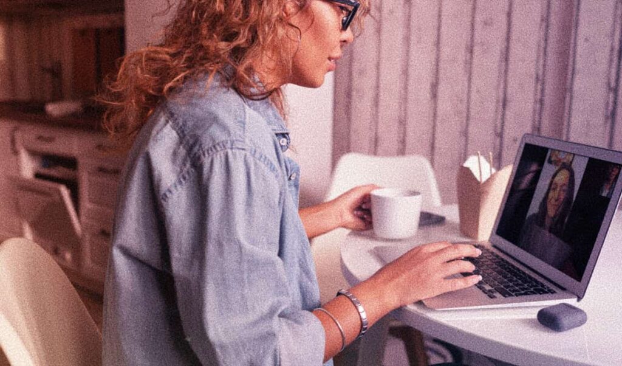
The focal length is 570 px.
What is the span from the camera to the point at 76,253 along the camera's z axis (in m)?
3.07

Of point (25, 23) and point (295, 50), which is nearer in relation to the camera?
point (295, 50)

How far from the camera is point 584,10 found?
206cm

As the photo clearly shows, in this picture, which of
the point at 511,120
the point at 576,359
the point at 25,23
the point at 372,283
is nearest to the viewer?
the point at 576,359

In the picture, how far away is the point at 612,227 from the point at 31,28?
156 inches

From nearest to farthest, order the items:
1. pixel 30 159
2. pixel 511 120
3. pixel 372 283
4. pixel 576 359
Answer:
pixel 576 359
pixel 372 283
pixel 511 120
pixel 30 159

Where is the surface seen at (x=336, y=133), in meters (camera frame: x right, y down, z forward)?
(0.12, -0.23, 2.60)

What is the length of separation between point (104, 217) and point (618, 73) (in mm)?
2324

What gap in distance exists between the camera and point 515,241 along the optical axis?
3.49 ft

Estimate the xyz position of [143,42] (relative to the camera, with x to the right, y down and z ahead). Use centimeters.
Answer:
(-78, -66, 268)

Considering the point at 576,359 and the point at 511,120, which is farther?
the point at 511,120

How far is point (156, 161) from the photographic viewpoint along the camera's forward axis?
68cm

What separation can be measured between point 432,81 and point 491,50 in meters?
0.26

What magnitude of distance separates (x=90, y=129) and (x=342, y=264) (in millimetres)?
2130

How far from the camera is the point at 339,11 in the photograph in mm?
916

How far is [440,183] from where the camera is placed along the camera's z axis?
97.8 inches

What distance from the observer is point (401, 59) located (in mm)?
2436

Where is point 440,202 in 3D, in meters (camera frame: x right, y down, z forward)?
(0.46, 0.07, 2.04)

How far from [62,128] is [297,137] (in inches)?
54.4

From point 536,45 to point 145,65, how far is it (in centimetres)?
177

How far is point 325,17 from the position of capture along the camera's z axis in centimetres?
89

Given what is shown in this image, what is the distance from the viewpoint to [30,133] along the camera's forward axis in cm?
320

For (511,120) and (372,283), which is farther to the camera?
(511,120)
